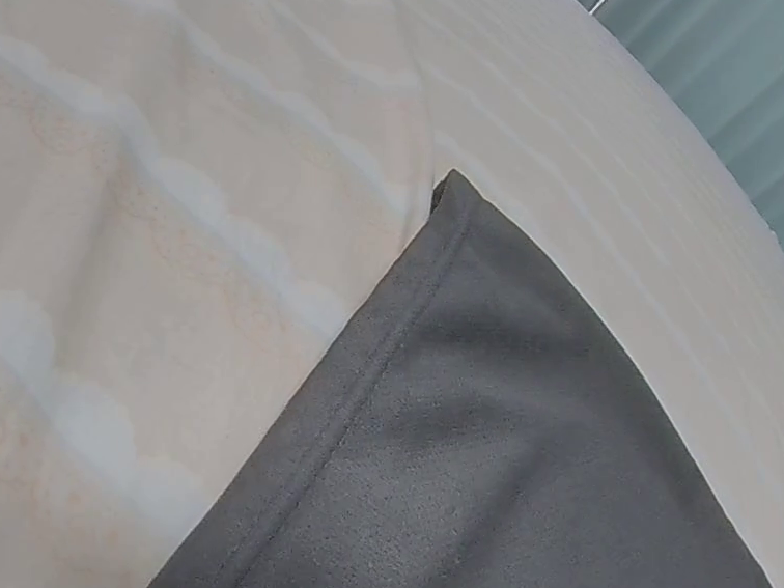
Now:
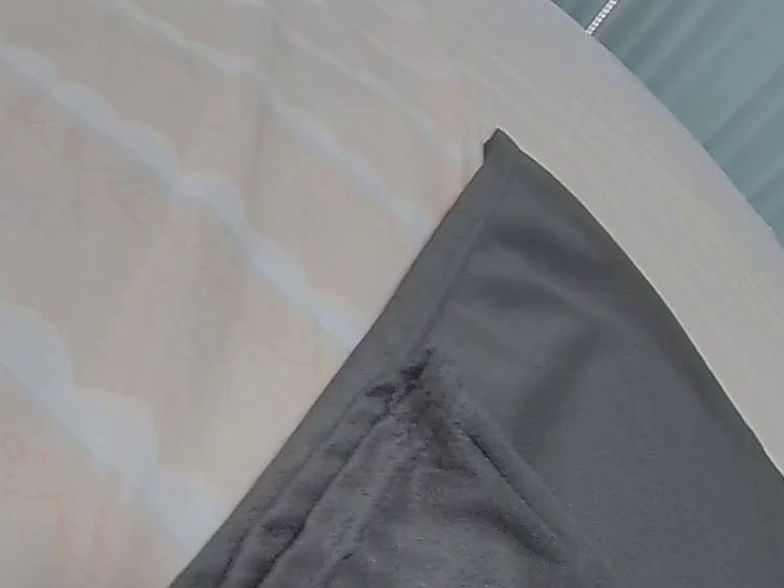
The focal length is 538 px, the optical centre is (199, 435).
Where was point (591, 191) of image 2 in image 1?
[574, 227]
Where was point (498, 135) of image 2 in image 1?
[452, 179]
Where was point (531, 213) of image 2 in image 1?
[483, 291]
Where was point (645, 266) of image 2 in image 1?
[630, 322]
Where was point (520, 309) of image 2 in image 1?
[445, 439]
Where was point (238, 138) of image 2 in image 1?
[75, 224]
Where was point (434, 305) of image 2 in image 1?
[316, 458]
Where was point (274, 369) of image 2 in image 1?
out of view
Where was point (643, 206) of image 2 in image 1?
[635, 237]
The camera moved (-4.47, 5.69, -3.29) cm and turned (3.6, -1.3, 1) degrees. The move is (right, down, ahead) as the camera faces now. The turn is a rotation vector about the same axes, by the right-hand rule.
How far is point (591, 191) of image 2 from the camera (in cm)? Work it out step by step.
Same point in image 1: (574, 227)
Lens distortion: too large to triangulate
Depth ≈ 28.5 cm
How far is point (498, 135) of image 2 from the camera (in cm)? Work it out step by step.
Same point in image 1: (452, 179)
Lens distortion: too large to triangulate
Depth ≈ 22.4 cm
